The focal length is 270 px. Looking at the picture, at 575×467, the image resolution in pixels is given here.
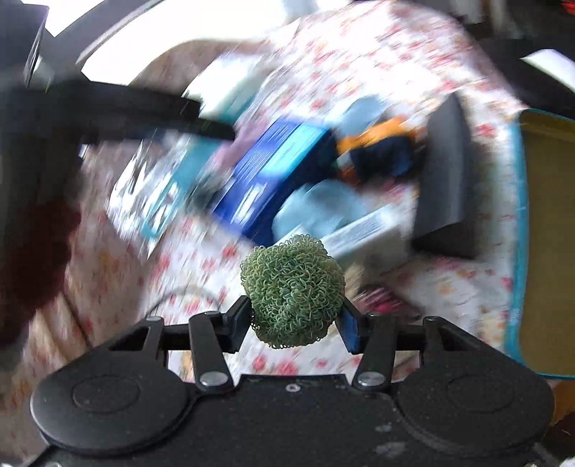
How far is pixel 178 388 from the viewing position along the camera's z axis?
0.054 m

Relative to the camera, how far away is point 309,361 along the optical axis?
8.82 inches

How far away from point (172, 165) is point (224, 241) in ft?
0.551

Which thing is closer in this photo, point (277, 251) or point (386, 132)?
point (277, 251)

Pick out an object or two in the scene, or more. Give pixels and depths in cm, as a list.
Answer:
- green scrubber ball (292,289): 12.4 cm

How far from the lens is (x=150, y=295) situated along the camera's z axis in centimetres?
36.2

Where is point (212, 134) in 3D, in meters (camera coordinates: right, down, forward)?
(-0.048, -0.062, 0.148)

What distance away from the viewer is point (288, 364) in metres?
0.231

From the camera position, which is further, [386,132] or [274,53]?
[274,53]

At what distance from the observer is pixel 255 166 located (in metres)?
0.284

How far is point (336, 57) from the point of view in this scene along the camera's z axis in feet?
1.406

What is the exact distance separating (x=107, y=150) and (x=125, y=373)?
16.49 inches

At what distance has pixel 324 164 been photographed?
0.277 m

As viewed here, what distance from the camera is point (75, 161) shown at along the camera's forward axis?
0.313 ft

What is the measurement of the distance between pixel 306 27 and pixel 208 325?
672 mm

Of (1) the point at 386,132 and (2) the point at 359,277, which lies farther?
(1) the point at 386,132

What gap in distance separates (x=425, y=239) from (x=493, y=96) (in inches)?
10.27

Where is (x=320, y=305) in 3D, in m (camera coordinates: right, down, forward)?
(0.013, 0.032, 0.122)
